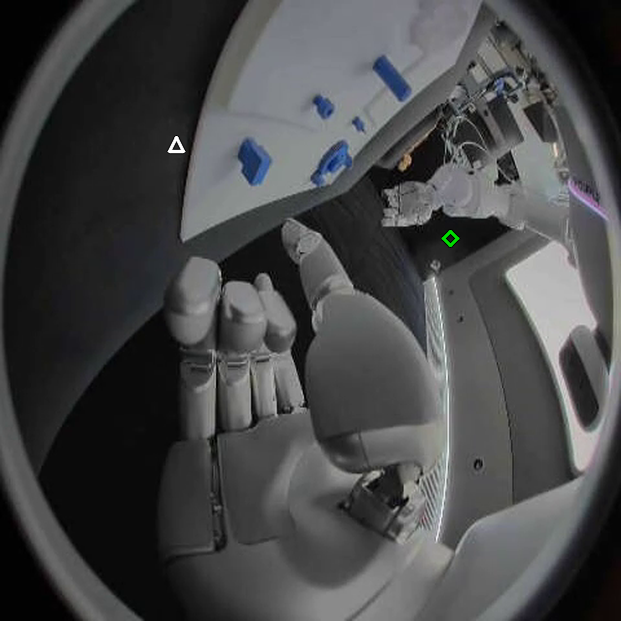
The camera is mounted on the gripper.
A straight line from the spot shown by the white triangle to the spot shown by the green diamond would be 2.9 meters long.
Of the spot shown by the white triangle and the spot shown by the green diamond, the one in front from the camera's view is the spot shown by the white triangle.
